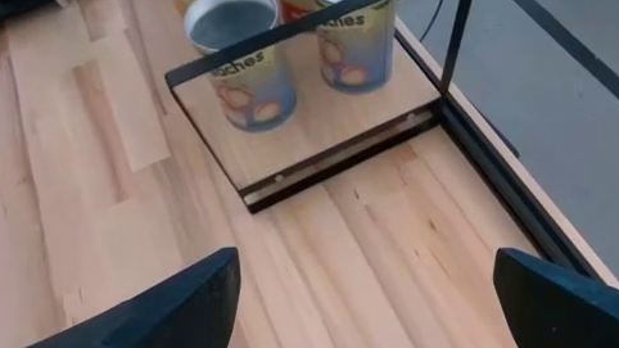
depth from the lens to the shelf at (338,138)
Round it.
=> Its depth is about 36 cm.
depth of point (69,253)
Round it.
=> Its depth is about 39 cm.
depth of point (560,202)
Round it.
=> Its depth is about 122 cm.
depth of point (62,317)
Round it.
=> Its depth is about 36 cm.
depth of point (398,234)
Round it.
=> Its depth is about 36 cm.
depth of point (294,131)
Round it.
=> Its depth is about 37 cm.
